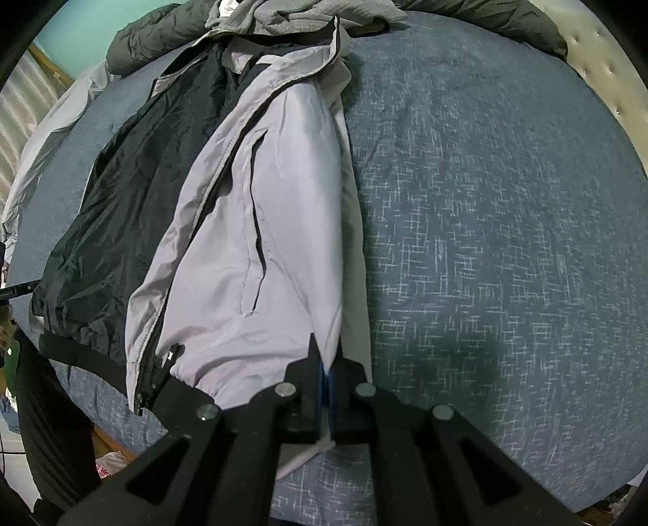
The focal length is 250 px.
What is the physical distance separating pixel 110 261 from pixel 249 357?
0.268 m

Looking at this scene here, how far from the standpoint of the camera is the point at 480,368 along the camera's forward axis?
160 mm

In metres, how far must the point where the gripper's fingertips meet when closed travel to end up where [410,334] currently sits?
0.081

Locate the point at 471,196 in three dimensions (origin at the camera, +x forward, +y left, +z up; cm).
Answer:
(20.4, -14.3, 7.7)

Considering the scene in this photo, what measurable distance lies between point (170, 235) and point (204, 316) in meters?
0.098

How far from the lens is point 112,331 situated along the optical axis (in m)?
0.219

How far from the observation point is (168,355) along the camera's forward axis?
185mm

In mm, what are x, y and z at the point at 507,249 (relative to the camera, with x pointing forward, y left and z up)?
(185, -169, 24)

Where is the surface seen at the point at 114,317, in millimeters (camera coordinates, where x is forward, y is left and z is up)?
(226, 262, -52)

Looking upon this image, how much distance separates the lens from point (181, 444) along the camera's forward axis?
0.168 ft

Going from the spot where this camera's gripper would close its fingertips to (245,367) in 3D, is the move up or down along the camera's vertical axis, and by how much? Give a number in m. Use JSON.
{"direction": "down", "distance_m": 0.027}

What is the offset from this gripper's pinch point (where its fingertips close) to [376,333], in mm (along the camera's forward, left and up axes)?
(52, -38, -7)

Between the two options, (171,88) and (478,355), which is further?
(171,88)

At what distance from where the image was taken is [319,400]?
0.082 metres

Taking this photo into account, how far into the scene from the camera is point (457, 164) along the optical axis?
216 millimetres

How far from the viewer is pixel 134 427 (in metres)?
0.177

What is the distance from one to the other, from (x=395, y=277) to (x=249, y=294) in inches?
4.47

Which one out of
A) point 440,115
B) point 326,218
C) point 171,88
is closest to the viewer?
point 326,218

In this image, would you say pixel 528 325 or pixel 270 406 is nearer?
pixel 270 406

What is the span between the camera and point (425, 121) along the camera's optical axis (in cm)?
23.8

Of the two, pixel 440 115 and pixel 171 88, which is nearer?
pixel 440 115

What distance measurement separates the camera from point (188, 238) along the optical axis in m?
0.219

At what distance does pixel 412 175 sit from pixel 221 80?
0.375 meters

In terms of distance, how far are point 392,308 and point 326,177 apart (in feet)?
0.355

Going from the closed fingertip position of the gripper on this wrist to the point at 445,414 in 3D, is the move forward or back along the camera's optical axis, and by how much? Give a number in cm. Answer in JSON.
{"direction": "back", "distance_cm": 6.5}

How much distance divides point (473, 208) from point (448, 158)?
0.064 metres

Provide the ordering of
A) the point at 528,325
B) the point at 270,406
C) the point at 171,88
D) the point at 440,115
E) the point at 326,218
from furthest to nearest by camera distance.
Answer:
the point at 171,88
the point at 440,115
the point at 528,325
the point at 326,218
the point at 270,406
